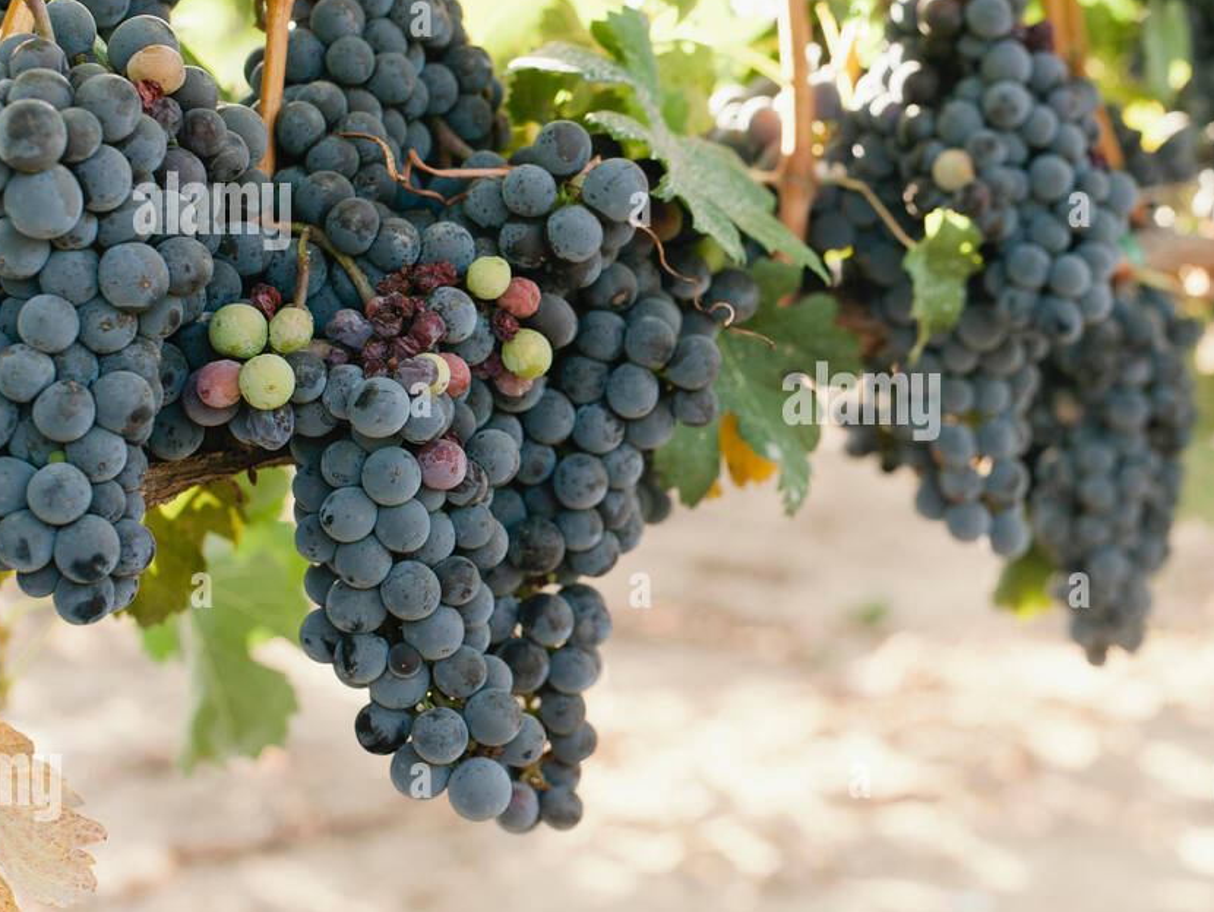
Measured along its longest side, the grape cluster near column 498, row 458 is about 7.0 inches.
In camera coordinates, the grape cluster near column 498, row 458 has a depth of 22.6 inches.
